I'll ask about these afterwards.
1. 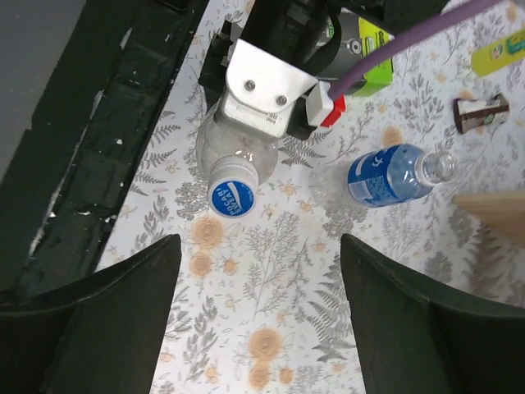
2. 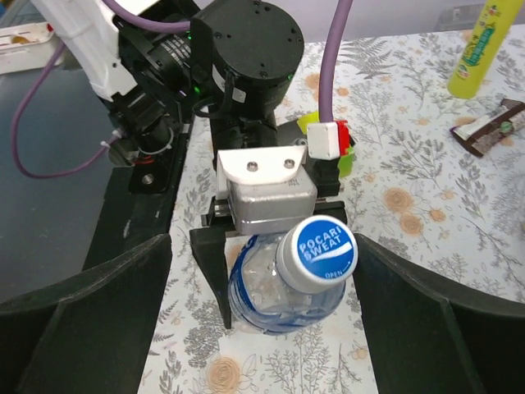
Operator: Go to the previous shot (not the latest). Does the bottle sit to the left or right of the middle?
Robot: Right
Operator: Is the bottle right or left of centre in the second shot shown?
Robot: Right
